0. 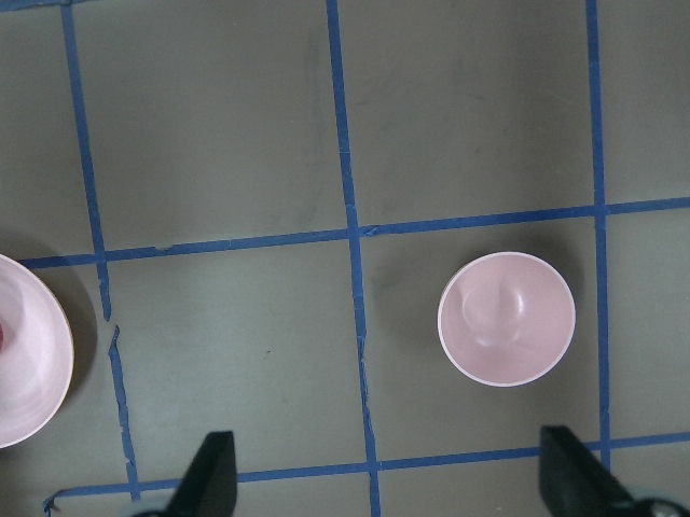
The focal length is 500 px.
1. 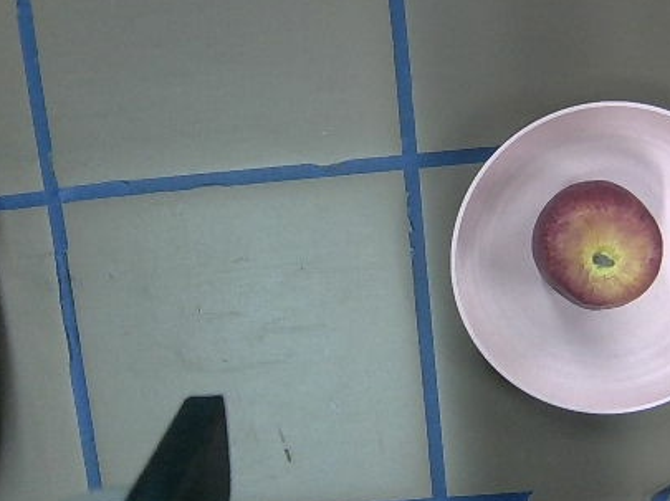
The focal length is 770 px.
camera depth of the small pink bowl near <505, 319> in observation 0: 48.8 centimetres
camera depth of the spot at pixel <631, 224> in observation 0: 48.2 centimetres
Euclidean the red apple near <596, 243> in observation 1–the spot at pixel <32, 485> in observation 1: 42.2 centimetres
